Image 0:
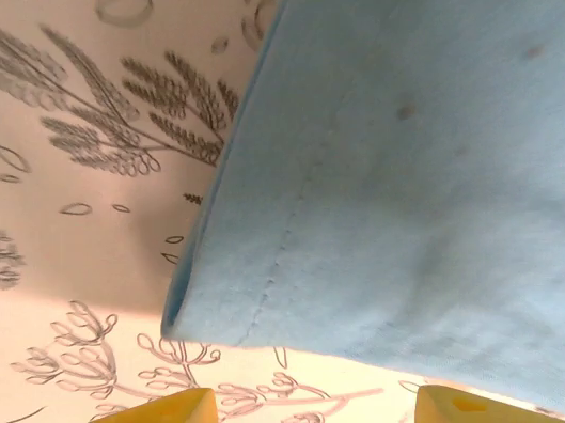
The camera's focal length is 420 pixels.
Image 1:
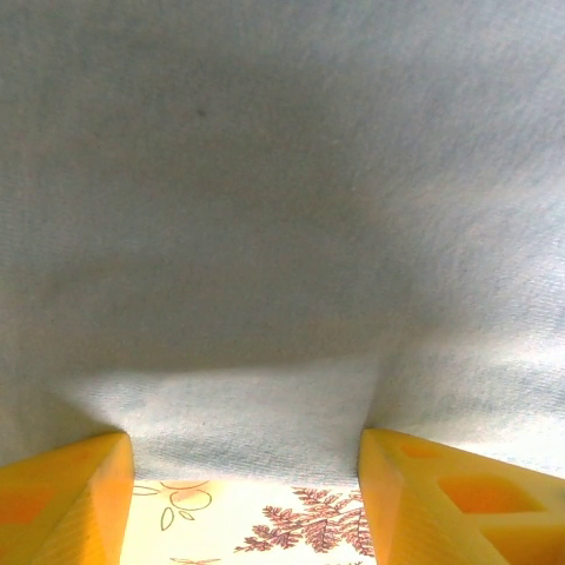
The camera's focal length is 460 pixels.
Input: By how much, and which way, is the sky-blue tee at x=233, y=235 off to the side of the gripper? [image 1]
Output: 2 millimeters left
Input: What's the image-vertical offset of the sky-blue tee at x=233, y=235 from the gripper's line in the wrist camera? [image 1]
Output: 48 millimeters up
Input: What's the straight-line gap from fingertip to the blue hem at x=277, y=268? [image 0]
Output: 32 millimeters
